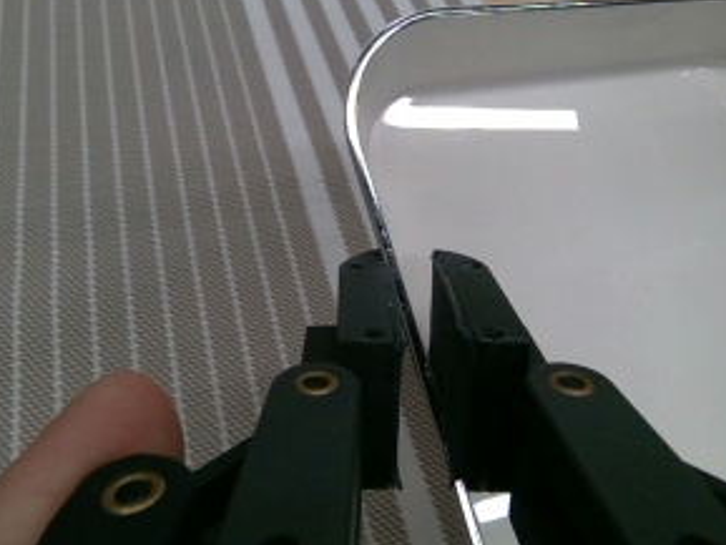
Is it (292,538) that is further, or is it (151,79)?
(151,79)

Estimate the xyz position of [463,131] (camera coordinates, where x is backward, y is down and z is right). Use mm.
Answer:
(-178, -46, 33)

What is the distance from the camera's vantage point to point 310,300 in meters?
0.216

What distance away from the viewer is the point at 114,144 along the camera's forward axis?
243 mm

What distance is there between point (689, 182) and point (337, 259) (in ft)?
0.428

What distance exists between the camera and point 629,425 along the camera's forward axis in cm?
6.2

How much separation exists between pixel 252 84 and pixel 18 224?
12.7 cm

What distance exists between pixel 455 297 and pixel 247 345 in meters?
0.131

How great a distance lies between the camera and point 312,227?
235mm

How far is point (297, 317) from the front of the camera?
0.695ft

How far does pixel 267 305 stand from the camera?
213mm

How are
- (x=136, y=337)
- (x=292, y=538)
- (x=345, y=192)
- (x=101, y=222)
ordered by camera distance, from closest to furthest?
(x=292, y=538), (x=136, y=337), (x=101, y=222), (x=345, y=192)

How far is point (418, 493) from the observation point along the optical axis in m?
0.184

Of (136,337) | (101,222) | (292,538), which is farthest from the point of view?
(101,222)

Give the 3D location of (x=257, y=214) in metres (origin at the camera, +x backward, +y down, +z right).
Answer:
(-0.235, -0.025, -0.045)

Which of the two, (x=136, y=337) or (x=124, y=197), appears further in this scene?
(x=124, y=197)

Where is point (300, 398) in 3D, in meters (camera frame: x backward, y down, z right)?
(-0.069, 0.016, -0.008)

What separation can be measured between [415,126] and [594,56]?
0.227ft

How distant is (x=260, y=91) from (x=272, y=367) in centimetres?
14.8

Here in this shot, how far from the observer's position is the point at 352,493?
0.181 ft

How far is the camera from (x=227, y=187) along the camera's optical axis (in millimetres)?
240

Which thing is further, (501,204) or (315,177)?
(315,177)

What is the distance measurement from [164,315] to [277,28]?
18.3 cm
